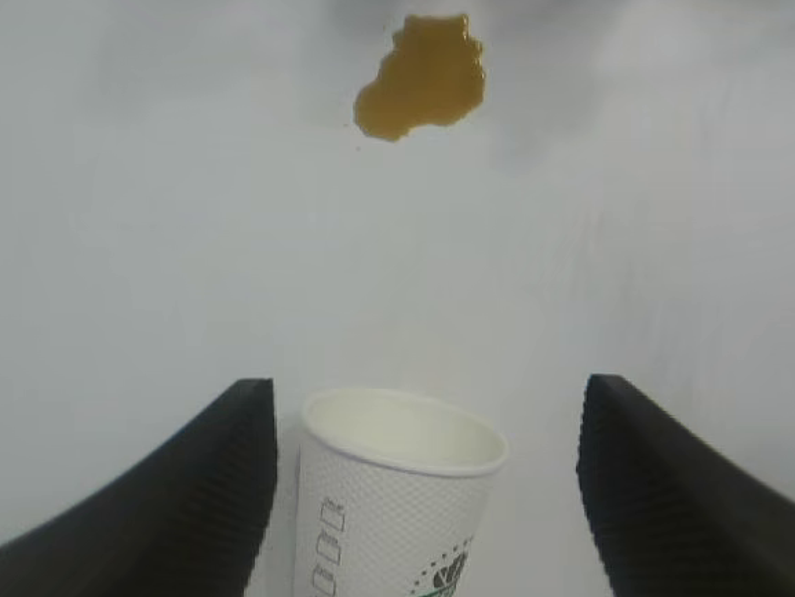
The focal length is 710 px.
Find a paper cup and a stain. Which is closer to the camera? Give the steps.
Paper cup: at (397, 465), depth ≈ 25.9 cm
Stain: at (429, 82), depth ≈ 34.6 cm
Compare the depths: 25.9 < 34.6
Closer to the camera: paper cup
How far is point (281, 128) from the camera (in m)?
0.349
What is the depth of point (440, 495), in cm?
26.6
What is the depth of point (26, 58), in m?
0.352
